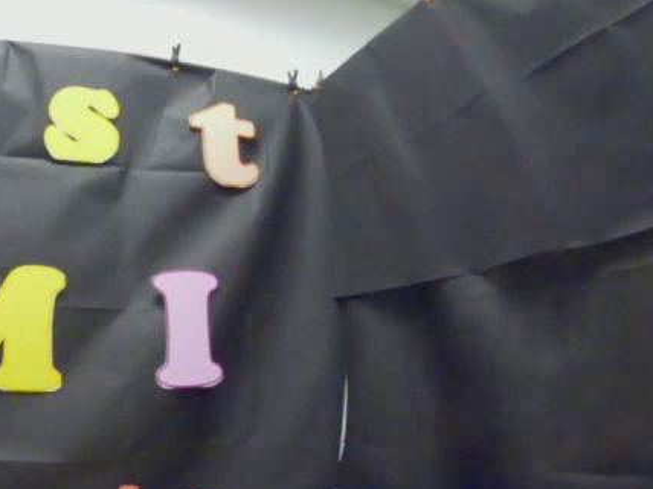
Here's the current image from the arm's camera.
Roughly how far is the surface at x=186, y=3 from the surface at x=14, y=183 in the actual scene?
1050mm.
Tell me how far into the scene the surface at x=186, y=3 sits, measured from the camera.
1520mm.
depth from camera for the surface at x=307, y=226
1304mm.
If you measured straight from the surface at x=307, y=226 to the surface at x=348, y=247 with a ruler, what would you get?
126mm.
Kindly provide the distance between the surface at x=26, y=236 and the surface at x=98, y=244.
166mm.
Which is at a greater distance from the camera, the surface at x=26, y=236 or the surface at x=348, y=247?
The surface at x=348, y=247.
